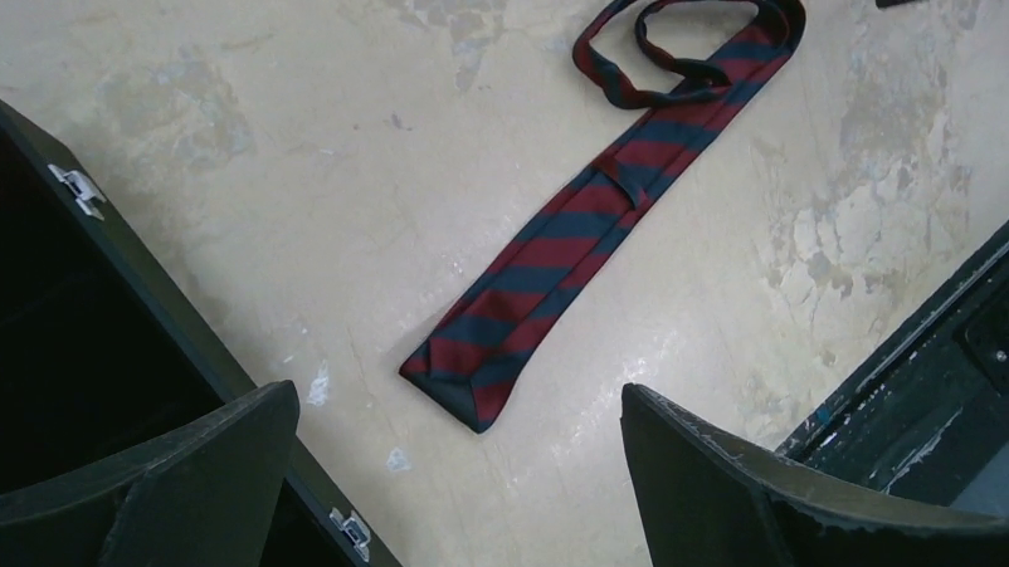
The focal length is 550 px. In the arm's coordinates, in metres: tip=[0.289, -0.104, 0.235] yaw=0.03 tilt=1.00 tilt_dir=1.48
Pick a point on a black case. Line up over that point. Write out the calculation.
Black case: at (89, 363)
Where the gripper would land: (408, 388)
Error right in the picture ~ -0.176 m
Error up in the picture ~ 0.012 m
Picture right, in the arm's axes = (cos(yaw), sin(yaw)) = (cos(0.03), sin(0.03)) = (1.000, 0.030)
Picture up, in the arm's axes = (-sin(yaw), cos(yaw)) = (-0.030, 1.000)
Move = error right * picture right + error up * picture up = -0.176 * (1.000, 0.030) + 0.012 * (-0.030, 1.000) = (-0.176, 0.007) m
New position = tip + move = (0.289, -0.104) + (-0.176, 0.007) = (0.113, -0.097) m
Distance to move = sqrt((-0.176)**2 + 0.007**2) = 0.176 m
Already lined up (within 0.02 m)? 0.176 >= 0.02, so no
